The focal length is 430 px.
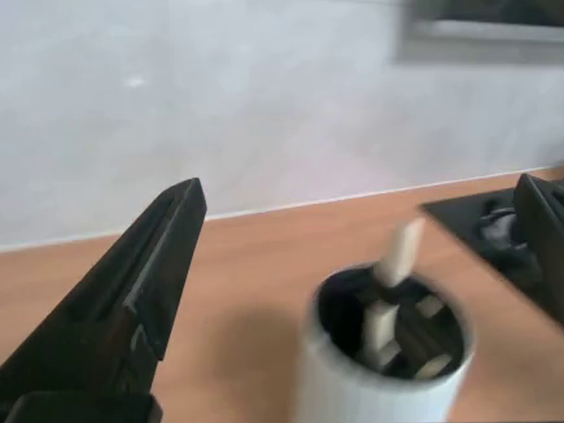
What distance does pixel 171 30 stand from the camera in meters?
0.655

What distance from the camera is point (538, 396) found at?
0.544 m

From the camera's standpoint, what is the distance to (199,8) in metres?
0.651

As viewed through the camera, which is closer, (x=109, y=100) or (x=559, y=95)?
(x=109, y=100)

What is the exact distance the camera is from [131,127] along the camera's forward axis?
2.344 ft

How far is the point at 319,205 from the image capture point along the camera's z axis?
3.018 ft

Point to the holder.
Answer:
(377, 367)

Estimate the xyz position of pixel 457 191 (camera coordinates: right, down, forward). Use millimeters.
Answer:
(447, -52, 1039)

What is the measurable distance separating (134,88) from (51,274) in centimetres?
30.6

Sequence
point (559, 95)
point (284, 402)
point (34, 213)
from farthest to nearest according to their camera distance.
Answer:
point (559, 95), point (34, 213), point (284, 402)

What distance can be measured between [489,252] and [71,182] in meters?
0.775

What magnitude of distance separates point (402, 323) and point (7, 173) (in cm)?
63.0

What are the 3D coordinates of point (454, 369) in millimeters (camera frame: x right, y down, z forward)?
(138, 126, 324)

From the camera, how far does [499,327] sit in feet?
2.126

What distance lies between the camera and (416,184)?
1038 millimetres

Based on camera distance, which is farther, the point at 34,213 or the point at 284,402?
the point at 34,213

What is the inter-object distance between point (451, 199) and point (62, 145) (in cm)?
78.9

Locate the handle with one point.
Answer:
[394,275]

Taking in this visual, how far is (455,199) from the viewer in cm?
96.1
